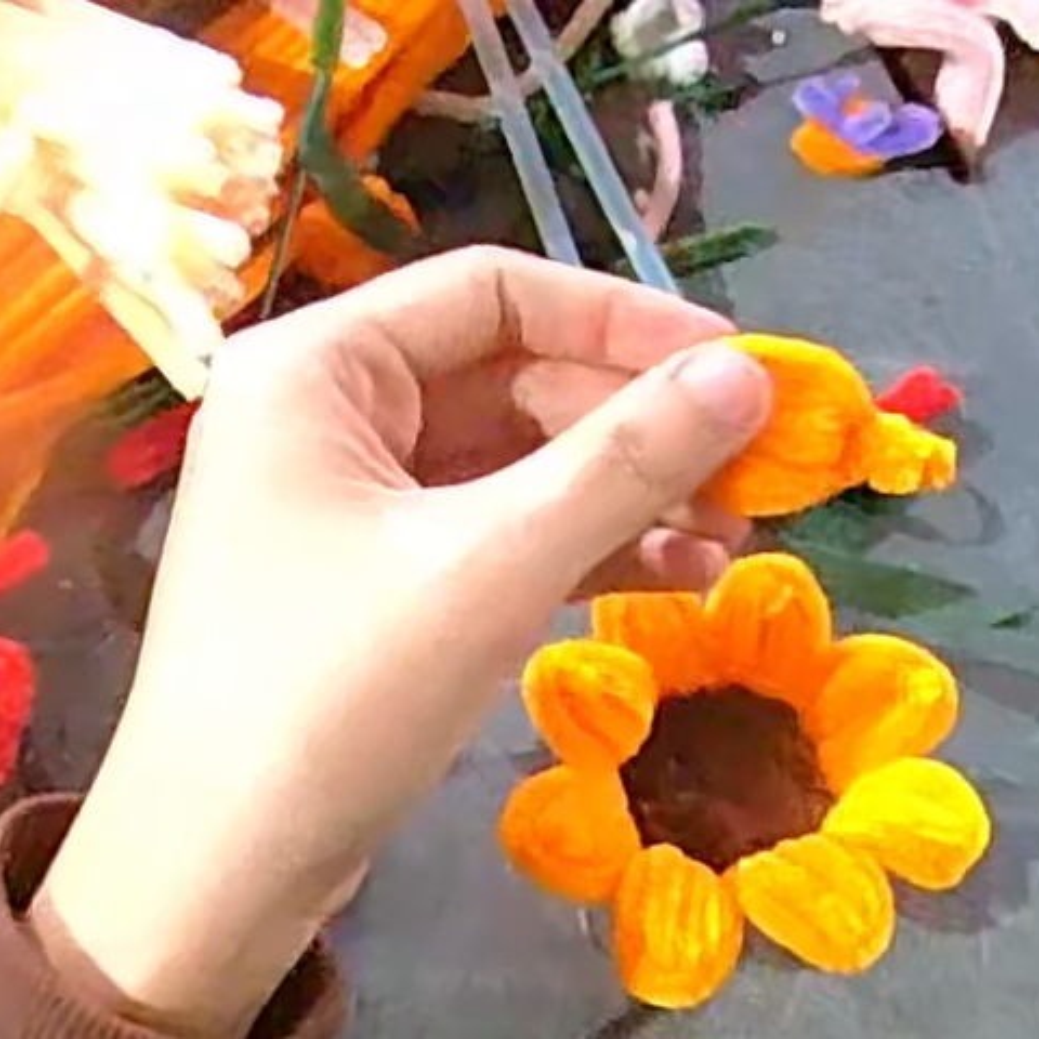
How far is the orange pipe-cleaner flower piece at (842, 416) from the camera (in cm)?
23.0
